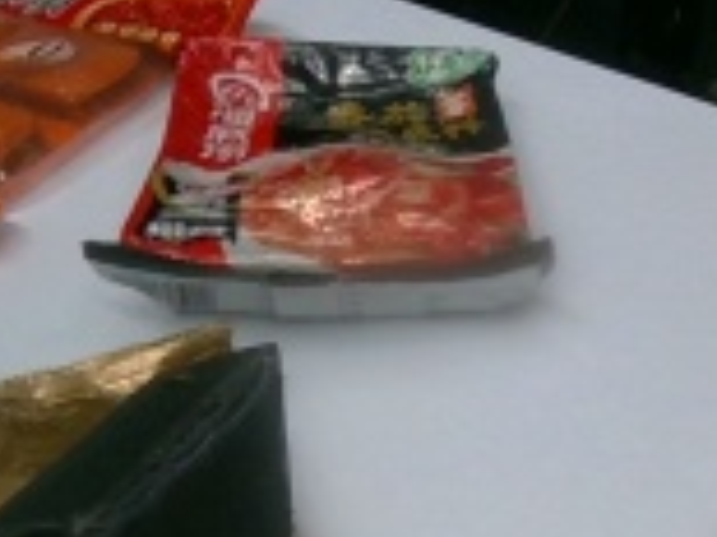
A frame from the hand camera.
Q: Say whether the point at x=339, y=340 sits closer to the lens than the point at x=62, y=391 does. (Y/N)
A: N
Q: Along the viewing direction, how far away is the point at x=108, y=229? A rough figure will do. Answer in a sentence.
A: The scene depth at the point at x=108, y=229 is 42 cm.
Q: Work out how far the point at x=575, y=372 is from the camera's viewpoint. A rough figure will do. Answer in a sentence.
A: The point at x=575, y=372 lies at roughly 34 cm from the camera.
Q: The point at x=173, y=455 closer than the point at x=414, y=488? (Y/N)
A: Y
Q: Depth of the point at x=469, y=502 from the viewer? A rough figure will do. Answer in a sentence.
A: The camera's distance to the point at x=469, y=502 comes out to 29 cm.
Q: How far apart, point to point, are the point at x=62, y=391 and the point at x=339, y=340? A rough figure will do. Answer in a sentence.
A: Measured in 3D, the distance from the point at x=62, y=391 to the point at x=339, y=340 is 9 cm.
